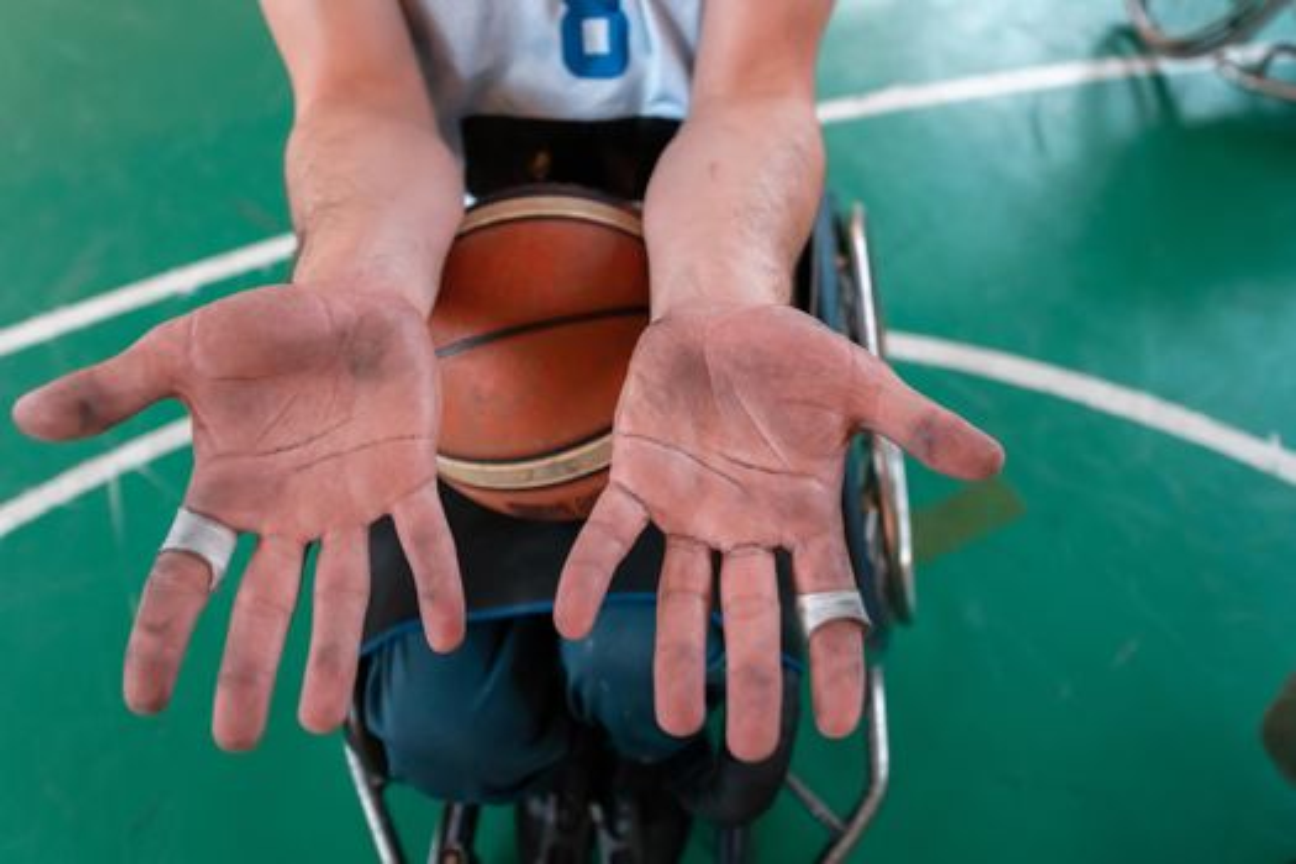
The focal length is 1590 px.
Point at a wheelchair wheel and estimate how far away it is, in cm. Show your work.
Pixel: (882, 452)
Endpoints: (852, 211), (902, 620)
Size in pixels = √((902 − 852)² + (620 − 211)²) = 412 px
Actual size ≈ 35.2 cm
Depth = focal length × actual size ÷ size in pixels = 1590 × 35.2 ÷ 412 = 135.8 cm
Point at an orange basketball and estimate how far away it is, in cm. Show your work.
Pixel: (536, 349)
Endpoints: (514, 514), (561, 188)
Size in pixels = √((561 − 514)² + (514 − 188)²) = 329 px
Actual size ≈ 25.6 cm
Depth = focal length × actual size ÷ size in pixels = 1590 × 25.6 ÷ 329 = 123.7 cm
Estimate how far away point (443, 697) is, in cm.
126.0
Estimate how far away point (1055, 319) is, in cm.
200.3
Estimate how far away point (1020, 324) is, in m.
1.998
